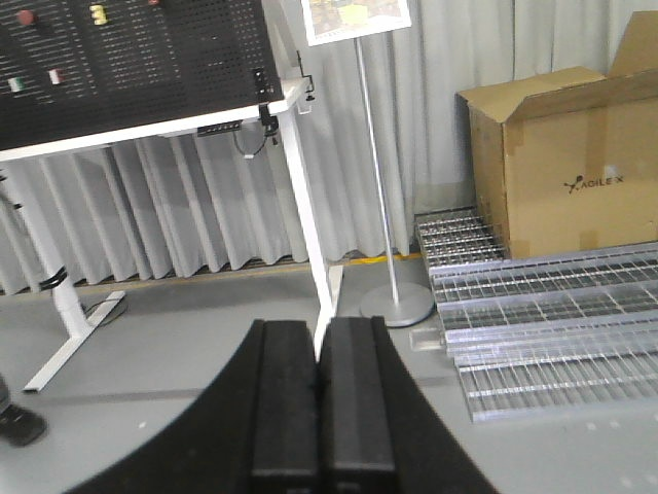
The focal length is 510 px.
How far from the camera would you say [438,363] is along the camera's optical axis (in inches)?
61.98

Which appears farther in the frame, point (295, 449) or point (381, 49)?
point (381, 49)

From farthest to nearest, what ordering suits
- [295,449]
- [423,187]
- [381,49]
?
1. [423,187]
2. [381,49]
3. [295,449]

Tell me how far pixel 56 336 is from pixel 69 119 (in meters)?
1.14

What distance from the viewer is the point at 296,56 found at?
183.8 centimetres

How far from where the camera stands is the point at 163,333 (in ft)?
6.73

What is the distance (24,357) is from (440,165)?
75.97 inches

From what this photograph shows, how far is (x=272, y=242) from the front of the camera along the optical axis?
2349mm

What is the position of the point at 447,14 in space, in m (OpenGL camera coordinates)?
(0.506, 0.813, -1.978)

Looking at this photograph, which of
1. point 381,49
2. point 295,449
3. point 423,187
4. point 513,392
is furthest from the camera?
point 423,187

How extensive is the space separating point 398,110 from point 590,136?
0.81 m

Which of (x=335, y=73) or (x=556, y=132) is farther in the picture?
(x=335, y=73)

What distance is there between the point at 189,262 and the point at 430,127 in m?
1.26

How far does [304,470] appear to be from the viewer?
0.253 feet

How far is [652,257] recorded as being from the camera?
1.55m

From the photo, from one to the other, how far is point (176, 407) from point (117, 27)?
3.722 ft

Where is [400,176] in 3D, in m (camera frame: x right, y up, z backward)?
(0.364, 0.211, -2.212)

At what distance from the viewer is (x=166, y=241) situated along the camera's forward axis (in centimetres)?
238.1

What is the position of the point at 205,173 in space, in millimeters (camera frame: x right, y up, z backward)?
(-489, 226, -2225)

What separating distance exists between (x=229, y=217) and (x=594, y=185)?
1457 millimetres

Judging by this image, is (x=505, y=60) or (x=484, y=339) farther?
(x=505, y=60)

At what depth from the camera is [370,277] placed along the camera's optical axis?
215.1cm

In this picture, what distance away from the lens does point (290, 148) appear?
167.5 centimetres
